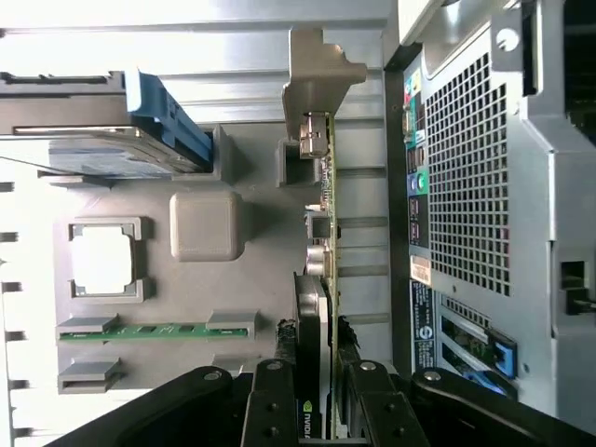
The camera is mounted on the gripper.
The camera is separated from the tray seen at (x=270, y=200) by 291 millimeters.
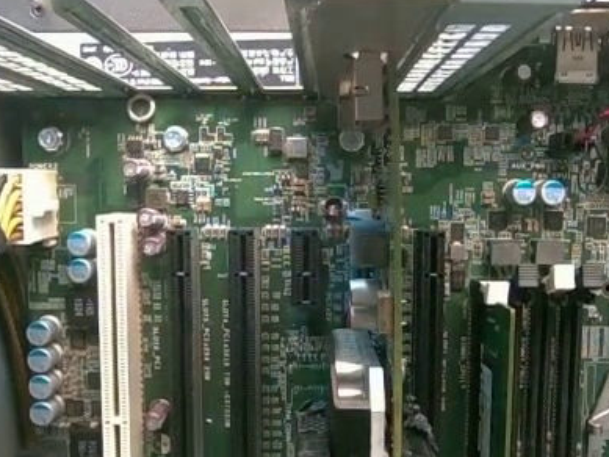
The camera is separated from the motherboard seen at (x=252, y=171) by 207 millimeters.
